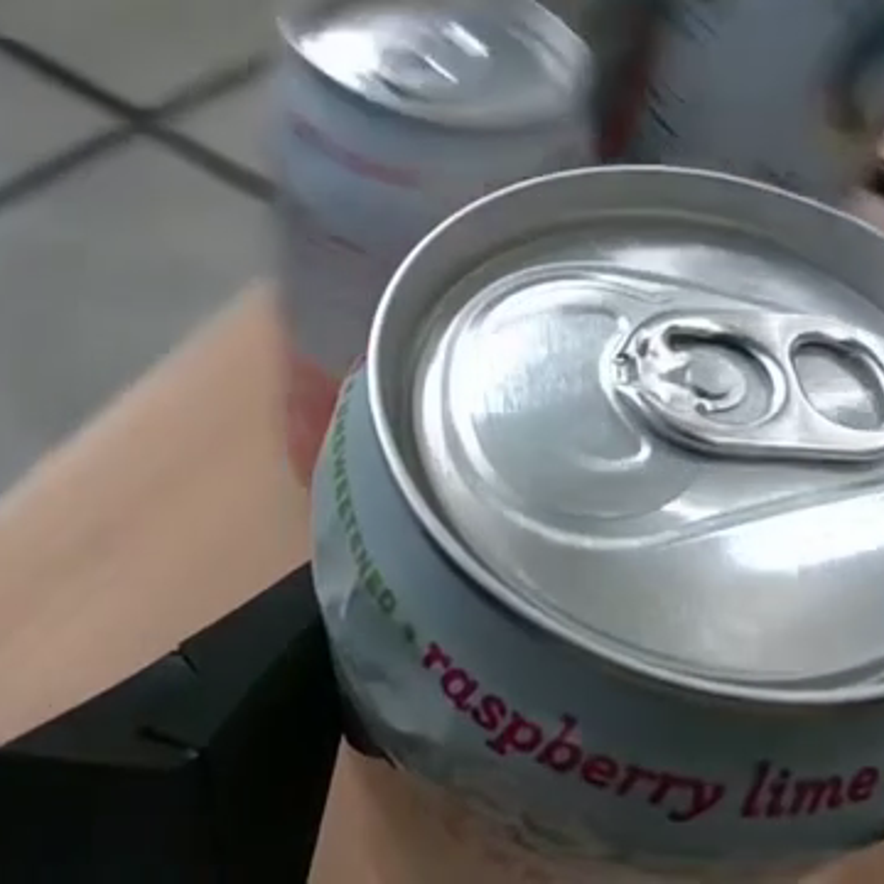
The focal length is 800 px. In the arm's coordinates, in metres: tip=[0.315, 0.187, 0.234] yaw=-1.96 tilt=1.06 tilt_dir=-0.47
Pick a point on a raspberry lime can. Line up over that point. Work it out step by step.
Raspberry lime can: pixel (683, 514)
Where the gripper would land: (562, 587)
Gap right in the picture ≈ 0.001 m
Gap up in the picture ≈ -0.016 m, ignoring height (the point only appears above the landing spot because of the viewpoint)
Picture right, in the arm's axes = (cos(yaw), sin(yaw)) = (cos(-1.96), sin(-1.96)) = (-0.379, -0.925)
Picture up, in the arm's axes = (-sin(yaw), cos(yaw)) = (0.925, -0.379)
Move = gap right · picture right + gap up · picture up = 0.001 · (-0.379, -0.925) + (-0.016) · (0.925, -0.379) = (-0.015, 0.005) m
Target = tip + move = (0.315, 0.187) + (-0.015, 0.005) = (0.300, 0.192) m
Distance to move = √((-0.015)² + 0.005²) = 0.016 m
Lined up before the move (within 0.02 m)? 0.016 < 0.02, so yes
